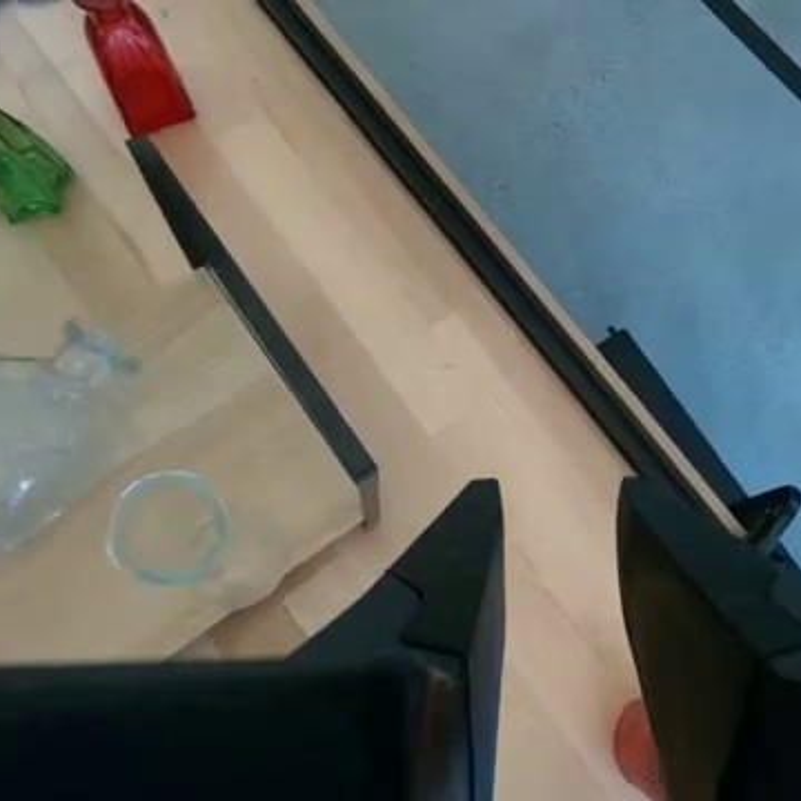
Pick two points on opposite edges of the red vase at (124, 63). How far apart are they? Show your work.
Actual size ≈ 4.5 cm
Endpoints: (104, 73), (162, 46)
Apparent size = √((162 - 104)² + (73 - 46)²) = 64 px
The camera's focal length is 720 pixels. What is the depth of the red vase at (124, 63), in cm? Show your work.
Distance = focal length × actual size / apparent size = 720 × 4.5 / 64 = 50.6 cm
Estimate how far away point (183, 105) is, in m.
0.540
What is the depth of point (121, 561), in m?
0.416
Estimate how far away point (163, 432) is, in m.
0.440
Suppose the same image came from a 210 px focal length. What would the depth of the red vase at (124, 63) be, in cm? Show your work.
Distance = focal length × actual size / apparent size = 210 × 4.5 / 64 = 14.8 cm
